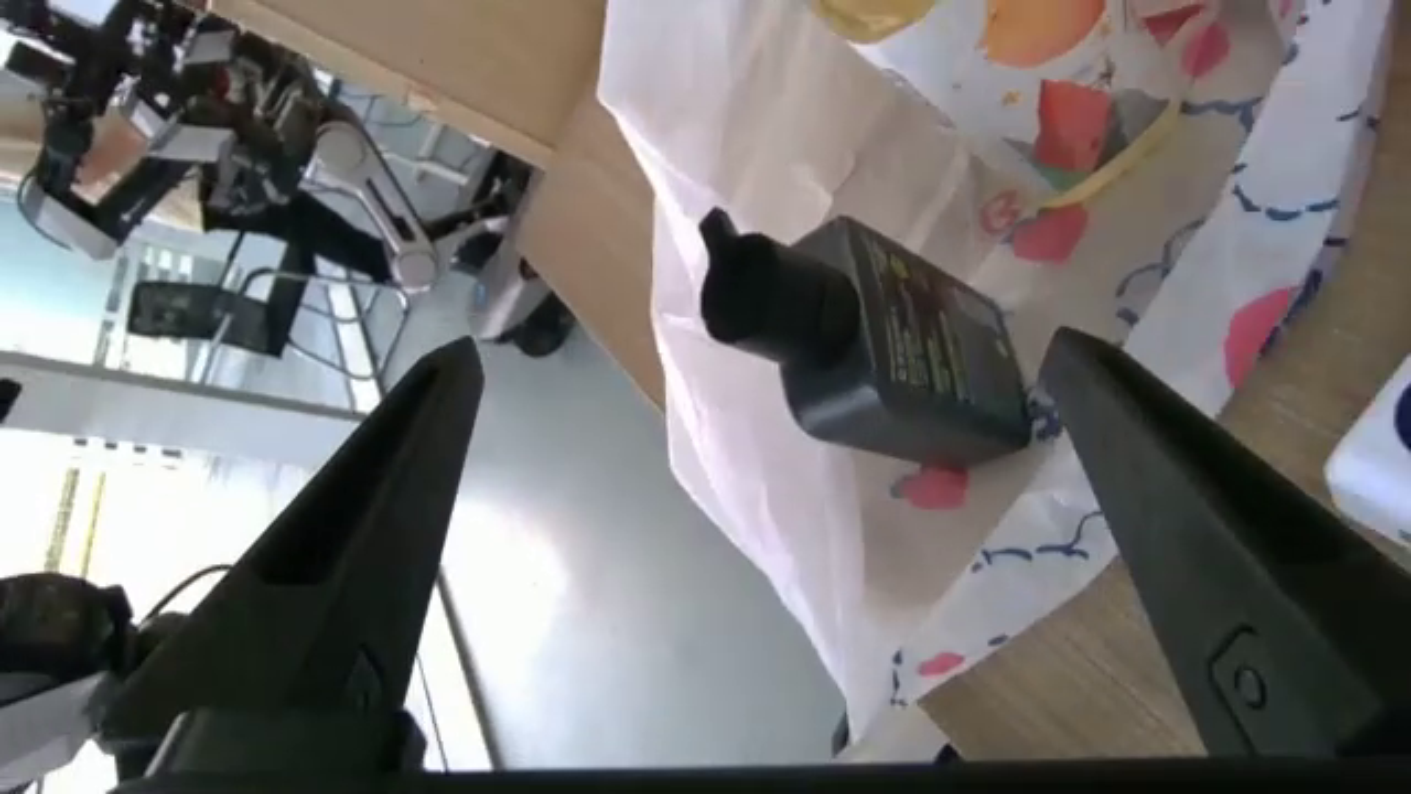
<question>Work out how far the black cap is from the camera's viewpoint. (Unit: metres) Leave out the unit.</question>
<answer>0.179</answer>
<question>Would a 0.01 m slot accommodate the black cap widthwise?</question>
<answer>No</answer>
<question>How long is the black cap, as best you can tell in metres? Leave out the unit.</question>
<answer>0.043</answer>
